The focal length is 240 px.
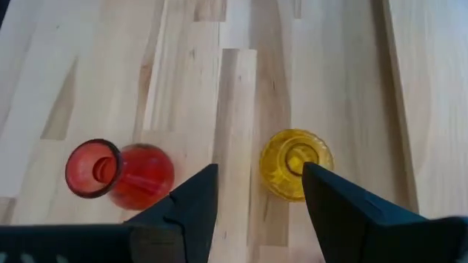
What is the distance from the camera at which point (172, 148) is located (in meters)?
0.281

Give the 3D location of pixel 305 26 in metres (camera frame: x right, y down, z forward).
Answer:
(0.093, -0.136, 0.309)

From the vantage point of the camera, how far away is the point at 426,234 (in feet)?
0.141

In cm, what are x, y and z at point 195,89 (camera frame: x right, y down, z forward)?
(-4.8, -5.1, 29.8)

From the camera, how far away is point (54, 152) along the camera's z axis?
29.0cm

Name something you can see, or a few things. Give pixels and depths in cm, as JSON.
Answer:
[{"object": "red vase", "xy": [119, 169], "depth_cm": 17.4}, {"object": "yellow vase", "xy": [295, 163], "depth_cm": 17.4}]

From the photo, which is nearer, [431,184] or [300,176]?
[300,176]

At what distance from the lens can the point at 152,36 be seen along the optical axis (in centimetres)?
32.1

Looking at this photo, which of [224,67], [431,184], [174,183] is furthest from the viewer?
[224,67]

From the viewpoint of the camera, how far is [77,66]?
12.49 inches

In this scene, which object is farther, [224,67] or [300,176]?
[224,67]

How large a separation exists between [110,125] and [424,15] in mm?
376

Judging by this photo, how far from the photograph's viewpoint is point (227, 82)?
0.297 meters

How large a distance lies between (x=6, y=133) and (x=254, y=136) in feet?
1.003

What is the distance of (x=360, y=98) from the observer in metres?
0.280

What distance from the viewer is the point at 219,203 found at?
0.862 feet

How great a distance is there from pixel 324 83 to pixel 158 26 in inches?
9.00

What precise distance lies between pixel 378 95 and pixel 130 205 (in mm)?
294
